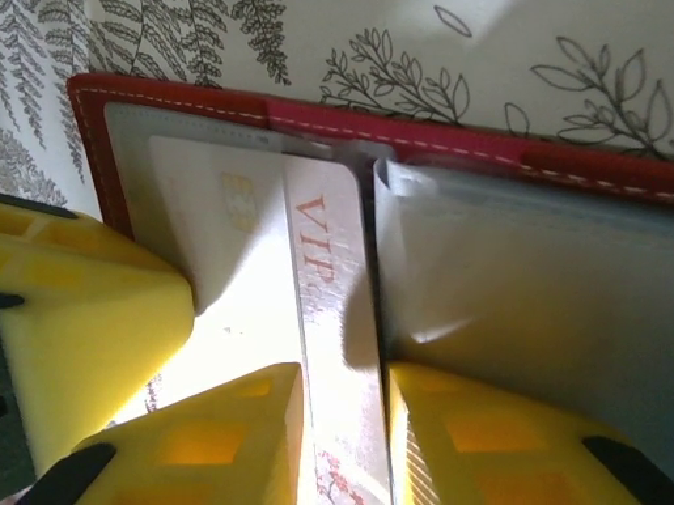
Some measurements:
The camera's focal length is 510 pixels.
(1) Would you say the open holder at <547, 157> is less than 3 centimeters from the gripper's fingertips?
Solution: no
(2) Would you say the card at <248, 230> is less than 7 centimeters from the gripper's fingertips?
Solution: yes
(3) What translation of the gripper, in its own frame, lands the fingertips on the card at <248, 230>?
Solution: 1.9 centimeters to the left, 2.4 centimeters up, 1.6 centimeters forward
